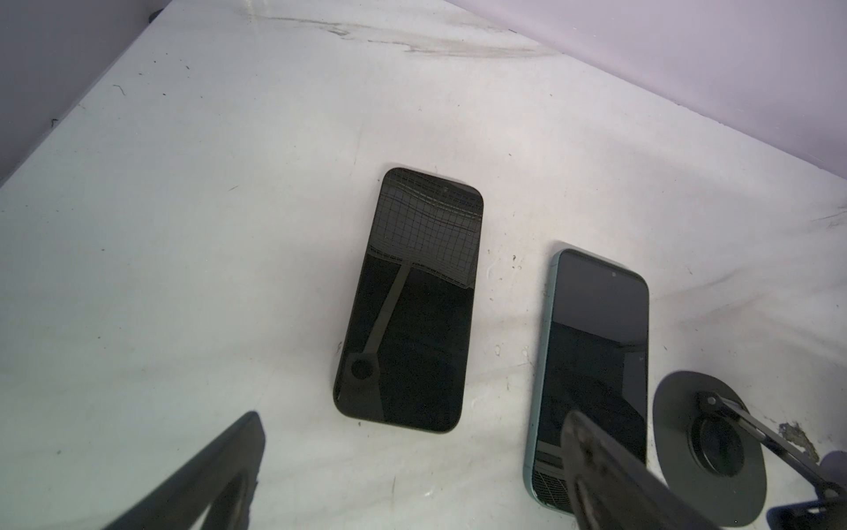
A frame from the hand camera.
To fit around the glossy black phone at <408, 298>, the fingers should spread 0.07 m.
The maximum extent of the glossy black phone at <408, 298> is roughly 0.15 m.
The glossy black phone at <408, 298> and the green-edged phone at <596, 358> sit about 0.13 m from each other.
